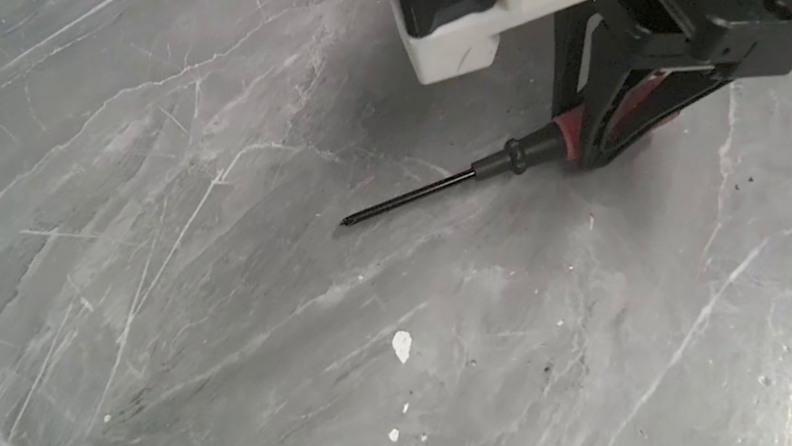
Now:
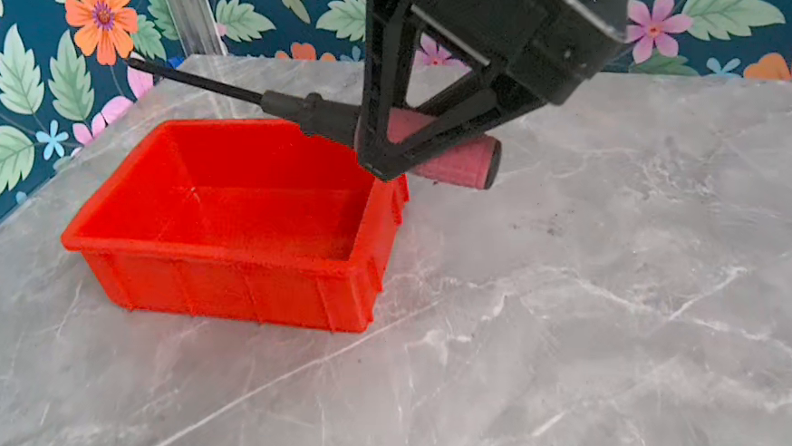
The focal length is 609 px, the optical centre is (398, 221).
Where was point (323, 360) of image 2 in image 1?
out of view
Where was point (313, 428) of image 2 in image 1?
out of view
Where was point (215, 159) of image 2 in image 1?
out of view
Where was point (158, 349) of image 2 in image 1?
out of view
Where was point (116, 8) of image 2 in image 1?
out of view
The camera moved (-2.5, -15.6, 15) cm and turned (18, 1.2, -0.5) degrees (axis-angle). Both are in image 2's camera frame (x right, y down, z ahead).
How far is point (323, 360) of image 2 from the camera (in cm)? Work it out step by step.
Same point in image 1: out of view, so can't triangulate
Estimated depth ≈ 34.8 cm
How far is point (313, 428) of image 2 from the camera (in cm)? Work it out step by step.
Same point in image 1: out of view, so can't triangulate
Estimated depth ≈ 31.6 cm
